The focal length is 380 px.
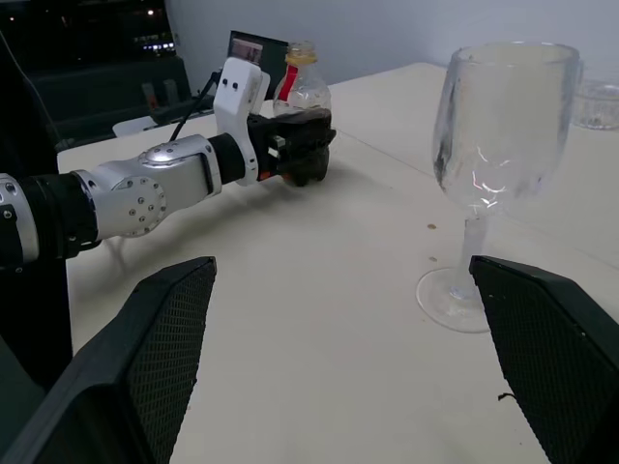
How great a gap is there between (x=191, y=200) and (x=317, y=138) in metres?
0.153

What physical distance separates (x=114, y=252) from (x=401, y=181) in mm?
313

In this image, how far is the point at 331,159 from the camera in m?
0.499

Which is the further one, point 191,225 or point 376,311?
point 191,225

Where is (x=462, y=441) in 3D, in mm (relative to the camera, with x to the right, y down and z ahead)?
(84, 112, 205)

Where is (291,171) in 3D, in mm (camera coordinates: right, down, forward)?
(-16, -68, 425)

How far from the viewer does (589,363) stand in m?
0.062

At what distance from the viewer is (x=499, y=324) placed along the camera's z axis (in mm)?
90

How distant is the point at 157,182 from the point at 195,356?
27.1 centimetres

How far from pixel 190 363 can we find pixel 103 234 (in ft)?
0.875

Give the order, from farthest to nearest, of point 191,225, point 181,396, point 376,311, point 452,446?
point 191,225
point 376,311
point 452,446
point 181,396

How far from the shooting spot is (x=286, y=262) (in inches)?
13.22

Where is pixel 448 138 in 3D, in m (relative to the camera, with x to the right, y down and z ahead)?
(0.078, -0.052, 0.209)

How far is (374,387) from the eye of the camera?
23.4 cm

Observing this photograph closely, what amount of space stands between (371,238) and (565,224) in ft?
0.586

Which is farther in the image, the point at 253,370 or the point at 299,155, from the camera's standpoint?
the point at 299,155

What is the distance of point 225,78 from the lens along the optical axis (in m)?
0.357

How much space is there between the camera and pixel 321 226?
37.5cm

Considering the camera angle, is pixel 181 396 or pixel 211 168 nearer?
pixel 181 396

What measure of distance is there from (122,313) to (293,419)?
18.2cm

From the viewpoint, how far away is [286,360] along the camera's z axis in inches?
10.02

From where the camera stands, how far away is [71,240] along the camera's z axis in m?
0.292

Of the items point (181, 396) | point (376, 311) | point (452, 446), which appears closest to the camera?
point (181, 396)
